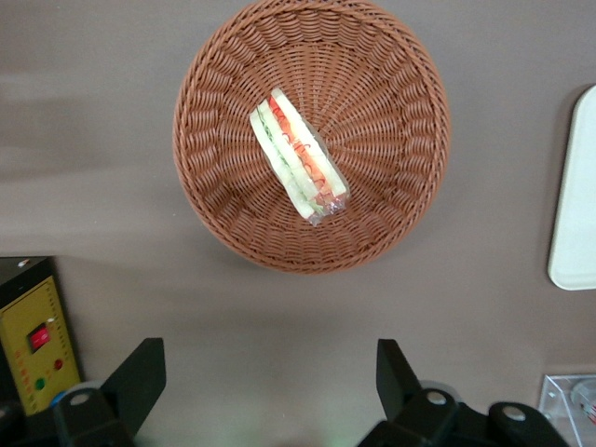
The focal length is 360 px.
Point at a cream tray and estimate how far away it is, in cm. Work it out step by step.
Position in the image: (575, 186)
Opposite edges: (571, 122), (571, 290)
Size in the image = 290 − 122 = 168 px
Real size ≈ 22.5 cm
Distance = focal length × real size / size in the image = 360 × 22.5 / 168 = 48.2 cm
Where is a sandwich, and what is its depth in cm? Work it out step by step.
Position in the image: (296, 154)
Opposite edges: (273, 170), (320, 142)
Size in the image = √((320 − 273)² + (170 − 142)²) = 55 px
Real size ≈ 5.3 cm
Distance = focal length × real size / size in the image = 360 × 5.3 / 55 = 34.7 cm
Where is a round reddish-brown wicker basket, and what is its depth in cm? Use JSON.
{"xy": [391, 196], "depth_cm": 43.5}
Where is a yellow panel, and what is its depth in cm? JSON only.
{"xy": [33, 345], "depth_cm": 43.5}
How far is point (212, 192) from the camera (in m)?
0.419
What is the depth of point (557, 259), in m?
0.482
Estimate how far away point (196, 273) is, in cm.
49.0
